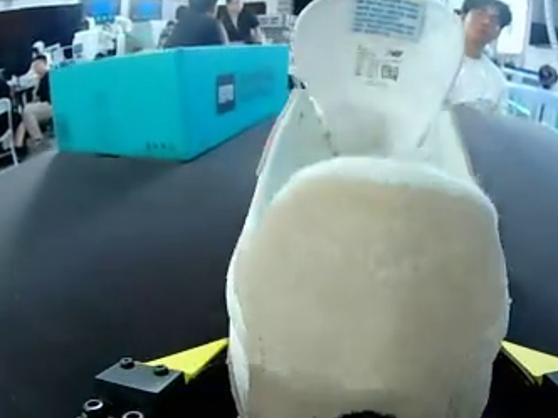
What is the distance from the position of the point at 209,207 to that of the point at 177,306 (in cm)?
12.9

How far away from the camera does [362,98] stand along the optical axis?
148 mm

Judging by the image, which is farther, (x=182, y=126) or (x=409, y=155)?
(x=182, y=126)

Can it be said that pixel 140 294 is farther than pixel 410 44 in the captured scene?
Yes

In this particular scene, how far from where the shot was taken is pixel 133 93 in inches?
16.51

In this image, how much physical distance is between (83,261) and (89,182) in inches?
6.97

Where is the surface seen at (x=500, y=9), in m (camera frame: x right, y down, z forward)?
(0.799, -0.794, 1.016)

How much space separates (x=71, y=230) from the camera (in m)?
0.289

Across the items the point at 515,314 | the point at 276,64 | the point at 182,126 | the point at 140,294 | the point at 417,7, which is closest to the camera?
the point at 417,7

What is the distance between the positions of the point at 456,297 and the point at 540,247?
0.846ft

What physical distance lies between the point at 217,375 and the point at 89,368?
0.380 ft

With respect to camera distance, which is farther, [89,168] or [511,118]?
[511,118]

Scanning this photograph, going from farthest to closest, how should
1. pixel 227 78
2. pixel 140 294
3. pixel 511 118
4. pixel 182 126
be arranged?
pixel 511 118 → pixel 227 78 → pixel 182 126 → pixel 140 294

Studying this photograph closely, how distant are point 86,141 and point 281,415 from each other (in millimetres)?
545

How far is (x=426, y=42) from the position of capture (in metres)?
0.136

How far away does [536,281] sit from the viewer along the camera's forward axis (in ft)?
0.649

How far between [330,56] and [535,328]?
0.189 meters

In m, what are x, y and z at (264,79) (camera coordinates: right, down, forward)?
(-0.032, -0.225, 0.598)

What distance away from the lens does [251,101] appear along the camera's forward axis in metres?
0.568

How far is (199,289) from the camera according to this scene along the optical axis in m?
0.218

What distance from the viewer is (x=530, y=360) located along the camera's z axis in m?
0.070

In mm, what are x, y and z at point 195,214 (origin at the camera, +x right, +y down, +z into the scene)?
(-75, 4, 311)

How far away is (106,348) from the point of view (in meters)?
0.173
